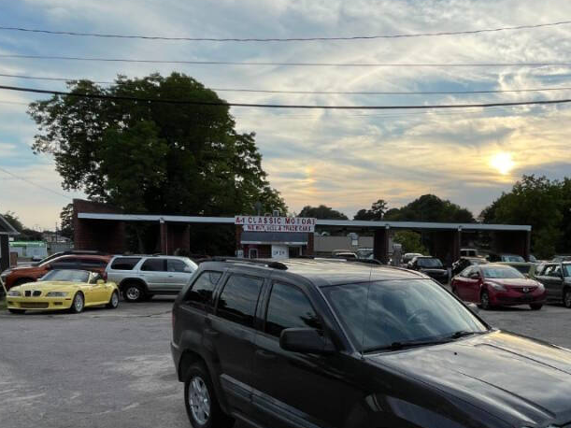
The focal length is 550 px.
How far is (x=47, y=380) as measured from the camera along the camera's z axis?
26.0 feet

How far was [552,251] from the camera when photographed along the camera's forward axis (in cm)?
5206

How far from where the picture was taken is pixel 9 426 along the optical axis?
19.3ft

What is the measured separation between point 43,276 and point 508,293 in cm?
1445

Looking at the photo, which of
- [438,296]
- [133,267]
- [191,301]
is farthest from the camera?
[133,267]

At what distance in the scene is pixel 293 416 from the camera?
12.6ft

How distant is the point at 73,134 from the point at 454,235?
106ft

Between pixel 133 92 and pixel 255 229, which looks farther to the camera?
pixel 133 92

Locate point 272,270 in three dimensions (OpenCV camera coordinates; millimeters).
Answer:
(-88, 498, 4698)

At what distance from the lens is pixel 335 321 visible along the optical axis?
3.67 metres

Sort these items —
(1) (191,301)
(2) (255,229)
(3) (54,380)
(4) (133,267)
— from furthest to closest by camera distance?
(2) (255,229), (4) (133,267), (3) (54,380), (1) (191,301)

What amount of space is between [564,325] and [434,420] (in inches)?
447

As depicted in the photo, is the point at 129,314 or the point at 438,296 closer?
the point at 438,296

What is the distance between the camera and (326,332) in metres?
3.65

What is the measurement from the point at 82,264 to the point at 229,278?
17.9m

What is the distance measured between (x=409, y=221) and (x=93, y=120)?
2708cm

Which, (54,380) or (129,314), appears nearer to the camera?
(54,380)

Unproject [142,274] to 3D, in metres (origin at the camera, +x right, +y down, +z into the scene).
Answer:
(-5.10, 2.35, 21.19)

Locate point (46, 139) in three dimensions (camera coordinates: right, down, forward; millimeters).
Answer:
(-18857, -5567, 49579)

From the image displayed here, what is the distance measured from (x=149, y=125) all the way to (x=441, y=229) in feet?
77.3

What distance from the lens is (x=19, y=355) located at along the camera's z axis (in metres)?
9.95

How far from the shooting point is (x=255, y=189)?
49620 millimetres

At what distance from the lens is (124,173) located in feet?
140
